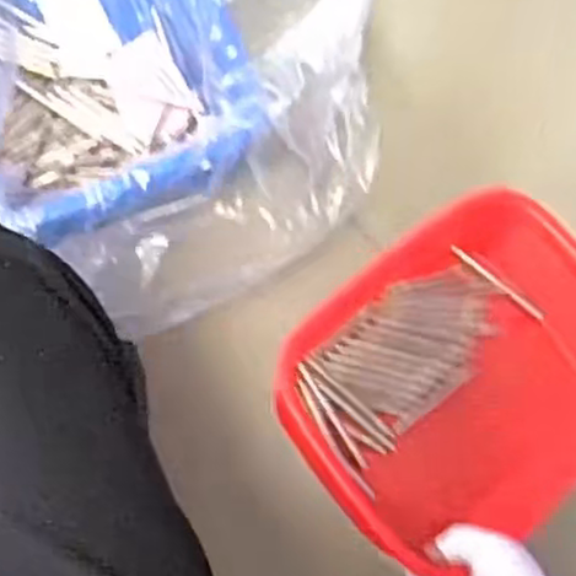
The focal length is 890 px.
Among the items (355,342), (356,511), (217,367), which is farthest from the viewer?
(217,367)

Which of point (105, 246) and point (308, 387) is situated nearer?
point (308, 387)

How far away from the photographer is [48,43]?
2.690ft

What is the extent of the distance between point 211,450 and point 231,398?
6.1cm

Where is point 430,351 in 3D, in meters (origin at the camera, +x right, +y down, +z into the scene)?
(0.109, 0.051, 0.700)

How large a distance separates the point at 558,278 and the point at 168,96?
374mm

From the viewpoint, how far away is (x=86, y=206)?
27.49 inches

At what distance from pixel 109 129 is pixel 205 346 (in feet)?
0.826

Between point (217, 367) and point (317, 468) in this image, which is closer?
point (317, 468)

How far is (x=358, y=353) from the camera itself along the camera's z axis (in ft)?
2.257

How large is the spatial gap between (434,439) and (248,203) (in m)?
0.257

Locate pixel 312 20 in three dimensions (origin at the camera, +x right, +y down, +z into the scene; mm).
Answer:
(17, -213, 729)

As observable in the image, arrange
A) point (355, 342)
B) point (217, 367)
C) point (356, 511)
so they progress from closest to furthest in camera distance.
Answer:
point (356, 511), point (355, 342), point (217, 367)

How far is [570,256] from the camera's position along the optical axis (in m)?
0.724

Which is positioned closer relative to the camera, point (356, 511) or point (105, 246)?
point (356, 511)

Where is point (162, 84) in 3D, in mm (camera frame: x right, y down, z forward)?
(-117, -186, 820)

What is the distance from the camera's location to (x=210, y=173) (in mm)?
733

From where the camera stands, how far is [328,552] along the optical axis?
0.890m

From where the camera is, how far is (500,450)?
711 mm

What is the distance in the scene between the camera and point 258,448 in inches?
36.25

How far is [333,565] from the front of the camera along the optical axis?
0.886m

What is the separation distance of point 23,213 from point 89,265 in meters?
0.068

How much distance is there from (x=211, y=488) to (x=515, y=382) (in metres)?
0.358
